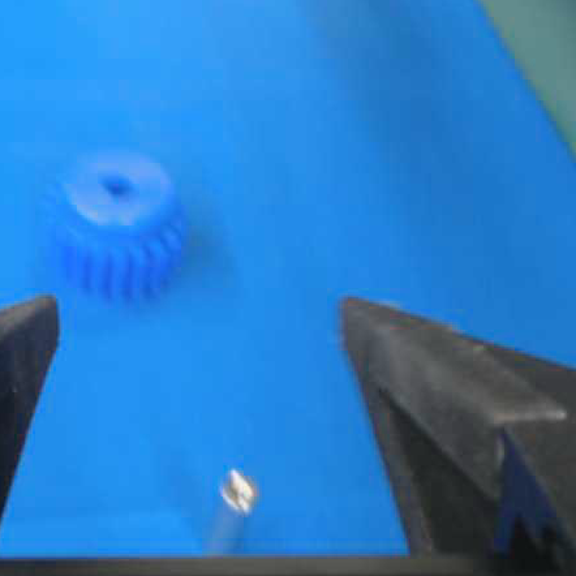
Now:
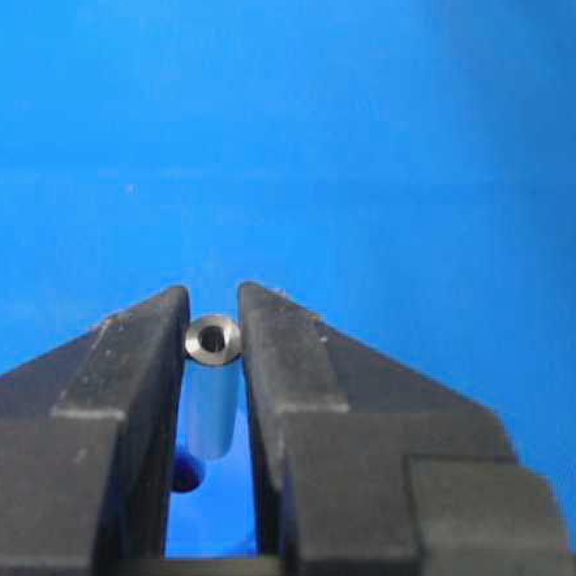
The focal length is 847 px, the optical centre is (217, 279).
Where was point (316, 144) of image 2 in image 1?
[227, 72]
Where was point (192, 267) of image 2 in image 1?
[142, 133]
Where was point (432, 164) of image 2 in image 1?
[306, 86]
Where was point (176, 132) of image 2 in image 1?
[133, 62]
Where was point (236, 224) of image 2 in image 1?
[172, 112]
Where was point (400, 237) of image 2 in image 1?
[281, 123]
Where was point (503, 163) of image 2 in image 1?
[355, 87]
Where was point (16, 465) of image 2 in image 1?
on the gripper
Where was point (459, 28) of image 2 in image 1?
[331, 11]
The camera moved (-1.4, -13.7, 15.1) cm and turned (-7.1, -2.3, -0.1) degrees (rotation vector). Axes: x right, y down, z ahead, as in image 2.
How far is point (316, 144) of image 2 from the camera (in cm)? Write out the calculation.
Same point in image 1: (227, 72)
Lens distortion: small
With the camera's turn undone = (227, 72) rotated by (7.1, 2.3, 0.1) degrees = (263, -44)
Parallax in y = -44 - 144 = -188 px
Pixels from centre = -44 - 279 = -323 px
Depth = (focal length * move down - pixels from centre * move ahead) / parallax = (847 * (-13.7) - (-323) * 15.1) / (-188) = (-11603.9 - (-4877.3)) / (-188) = -6726.6 / (-188) = 35.8 cm
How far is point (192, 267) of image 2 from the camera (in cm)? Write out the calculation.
Same point in image 1: (142, 133)
Lens distortion: small
With the camera's turn undone = (142, 133) rotated by (7.1, 2.3, 0.1) degrees = (175, 22)
Parallax in y = 22 - 267 = -245 px
Pixels from centre = 22 - 279 = -257 px
Depth = (focal length * move down - pixels from centre * move ahead) / parallax = (847 * (-13.7) - (-257) * 15.1) / (-245) = (-11603.9 - (-3880.7)) / (-245) = -7723.2 / (-245) = 31.5 cm
